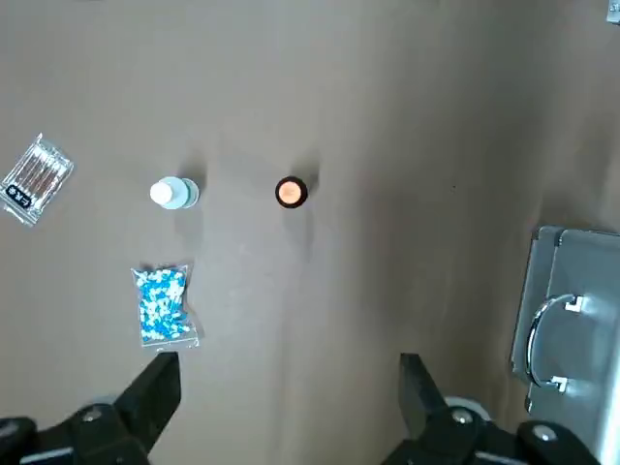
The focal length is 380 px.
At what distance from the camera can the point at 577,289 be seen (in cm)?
42.5

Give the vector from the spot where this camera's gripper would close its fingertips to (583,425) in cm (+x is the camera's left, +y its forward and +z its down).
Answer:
(-29.0, 23.1, 14.4)

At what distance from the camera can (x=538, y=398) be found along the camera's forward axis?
0.479 metres

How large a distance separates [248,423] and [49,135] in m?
0.560

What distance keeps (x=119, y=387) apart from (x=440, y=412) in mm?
659

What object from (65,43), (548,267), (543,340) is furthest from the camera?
(65,43)

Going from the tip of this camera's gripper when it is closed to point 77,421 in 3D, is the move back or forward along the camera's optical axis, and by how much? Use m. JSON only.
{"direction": "back", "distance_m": 0.061}

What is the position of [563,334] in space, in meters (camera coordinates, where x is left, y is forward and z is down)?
(-0.296, 0.438, 0.114)

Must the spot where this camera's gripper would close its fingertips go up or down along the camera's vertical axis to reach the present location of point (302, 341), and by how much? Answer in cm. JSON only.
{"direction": "down", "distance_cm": 11.9}

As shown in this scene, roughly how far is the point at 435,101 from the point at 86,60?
20.99 inches

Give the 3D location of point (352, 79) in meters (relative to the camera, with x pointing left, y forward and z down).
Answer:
(-0.062, 0.569, -0.240)

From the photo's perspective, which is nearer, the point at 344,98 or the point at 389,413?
the point at 344,98

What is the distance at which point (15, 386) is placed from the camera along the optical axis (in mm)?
618

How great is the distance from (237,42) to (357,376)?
560mm

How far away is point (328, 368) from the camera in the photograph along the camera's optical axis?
2.032 ft

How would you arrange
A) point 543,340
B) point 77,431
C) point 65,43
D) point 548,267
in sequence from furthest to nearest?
point 65,43
point 548,267
point 543,340
point 77,431

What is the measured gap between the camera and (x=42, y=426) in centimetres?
62.5

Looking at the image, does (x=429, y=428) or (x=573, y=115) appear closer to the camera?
(x=429, y=428)

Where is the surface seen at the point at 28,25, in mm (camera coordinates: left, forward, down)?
(421, 556, -316)

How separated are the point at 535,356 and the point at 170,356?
0.503 meters

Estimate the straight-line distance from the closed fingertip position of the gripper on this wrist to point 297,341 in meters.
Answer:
0.473

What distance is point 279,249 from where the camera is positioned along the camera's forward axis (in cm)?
59.8

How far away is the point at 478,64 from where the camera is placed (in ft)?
1.865

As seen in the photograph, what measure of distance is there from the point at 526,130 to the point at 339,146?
29.3 cm

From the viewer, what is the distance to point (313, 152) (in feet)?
1.907

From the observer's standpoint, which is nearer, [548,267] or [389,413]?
[548,267]

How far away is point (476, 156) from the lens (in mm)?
584
